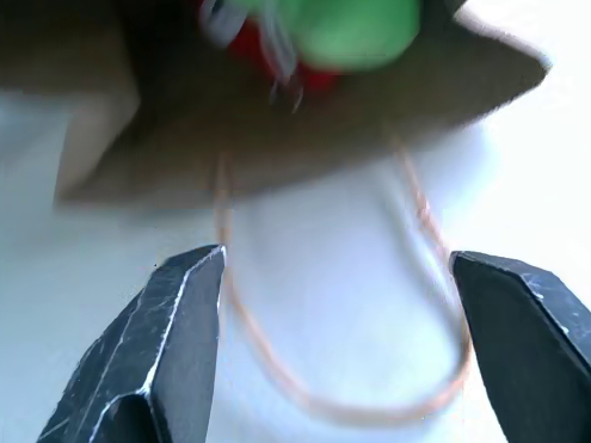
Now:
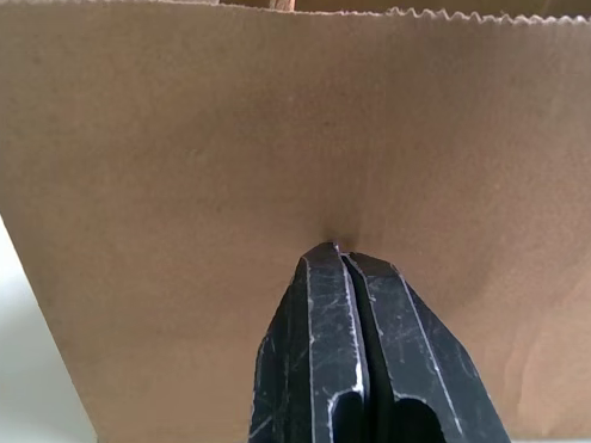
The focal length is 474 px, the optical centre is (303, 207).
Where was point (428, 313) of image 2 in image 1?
on the gripper
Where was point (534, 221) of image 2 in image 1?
out of view
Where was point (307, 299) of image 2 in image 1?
on the gripper
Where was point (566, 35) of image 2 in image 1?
out of view
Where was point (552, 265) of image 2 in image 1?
out of view
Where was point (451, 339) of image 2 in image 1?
on the gripper
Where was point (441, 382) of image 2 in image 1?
on the gripper
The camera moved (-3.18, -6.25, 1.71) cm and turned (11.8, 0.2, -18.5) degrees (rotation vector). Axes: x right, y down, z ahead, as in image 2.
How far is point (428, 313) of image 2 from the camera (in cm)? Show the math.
In image 1: it moves with the camera, so can't triangulate
Estimated depth ≈ 7.1 cm
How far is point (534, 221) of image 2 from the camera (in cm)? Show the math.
In image 1: out of view, so can't triangulate
Estimated depth ≈ 10.1 cm
